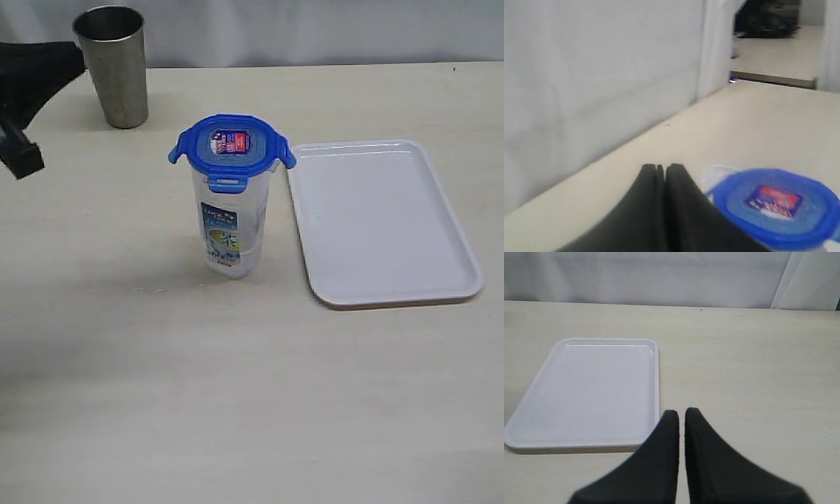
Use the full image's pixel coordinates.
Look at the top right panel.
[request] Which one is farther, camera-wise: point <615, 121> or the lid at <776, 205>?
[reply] point <615, 121>
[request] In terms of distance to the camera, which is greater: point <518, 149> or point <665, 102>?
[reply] point <665, 102>
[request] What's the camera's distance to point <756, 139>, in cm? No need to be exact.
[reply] 70 cm
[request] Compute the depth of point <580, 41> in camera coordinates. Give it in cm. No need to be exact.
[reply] 57 cm
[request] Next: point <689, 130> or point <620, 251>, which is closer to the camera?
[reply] point <620, 251>
